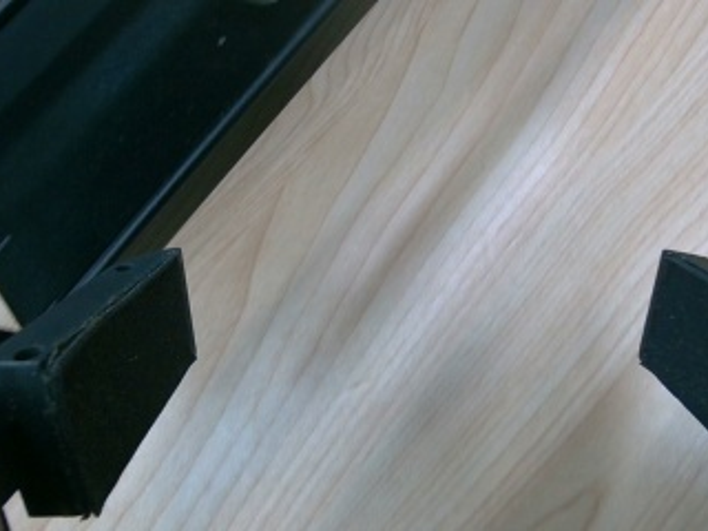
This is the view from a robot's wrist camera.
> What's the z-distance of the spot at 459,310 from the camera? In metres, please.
0.140
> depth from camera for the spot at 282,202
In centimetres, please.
17.6
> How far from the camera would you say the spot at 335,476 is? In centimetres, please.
13.7
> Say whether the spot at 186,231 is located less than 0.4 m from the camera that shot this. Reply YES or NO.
YES
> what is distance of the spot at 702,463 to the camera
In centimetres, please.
10.8
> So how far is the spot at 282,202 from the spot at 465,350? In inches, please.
3.3
